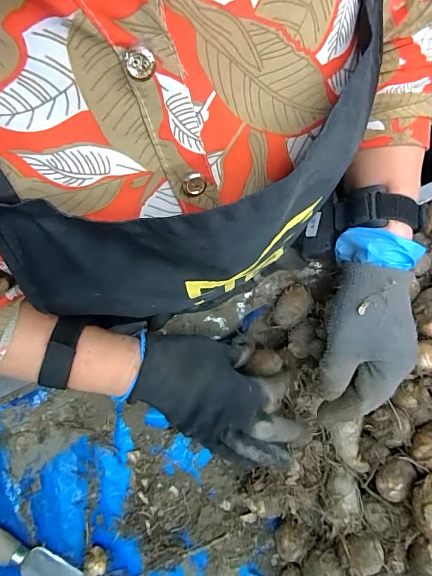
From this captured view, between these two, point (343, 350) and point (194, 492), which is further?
point (194, 492)

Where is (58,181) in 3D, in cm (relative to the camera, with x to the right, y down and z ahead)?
(-7.2, -4.8, 17.0)

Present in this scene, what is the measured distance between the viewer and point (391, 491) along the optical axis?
1.139ft

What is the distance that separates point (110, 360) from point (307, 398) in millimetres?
198

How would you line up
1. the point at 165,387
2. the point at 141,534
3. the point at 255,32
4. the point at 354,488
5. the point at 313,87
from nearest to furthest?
the point at 255,32 → the point at 313,87 → the point at 165,387 → the point at 354,488 → the point at 141,534

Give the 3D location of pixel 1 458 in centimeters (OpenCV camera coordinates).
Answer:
(-23.0, 18.3, 42.1)

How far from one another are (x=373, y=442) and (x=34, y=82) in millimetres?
393

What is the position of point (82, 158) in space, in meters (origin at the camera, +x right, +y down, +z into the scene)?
(-0.059, -0.057, 0.166)

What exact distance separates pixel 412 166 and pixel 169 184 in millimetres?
214

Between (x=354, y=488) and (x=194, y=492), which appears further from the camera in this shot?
(x=194, y=492)

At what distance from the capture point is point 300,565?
1.232ft

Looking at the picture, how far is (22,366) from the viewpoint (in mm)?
299

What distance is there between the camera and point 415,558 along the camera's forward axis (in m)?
0.342

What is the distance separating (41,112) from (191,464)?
381 mm

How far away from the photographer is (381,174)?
30.0cm

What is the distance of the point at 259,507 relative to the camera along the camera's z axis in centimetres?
38.9

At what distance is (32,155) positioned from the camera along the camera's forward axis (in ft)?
0.519

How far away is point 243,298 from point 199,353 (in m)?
0.133

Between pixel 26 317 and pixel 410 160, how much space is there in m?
0.324

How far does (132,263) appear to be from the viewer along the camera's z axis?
0.205m

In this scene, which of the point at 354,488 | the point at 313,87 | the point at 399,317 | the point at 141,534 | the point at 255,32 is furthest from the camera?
the point at 141,534

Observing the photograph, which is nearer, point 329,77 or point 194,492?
point 329,77

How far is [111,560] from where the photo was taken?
409 millimetres
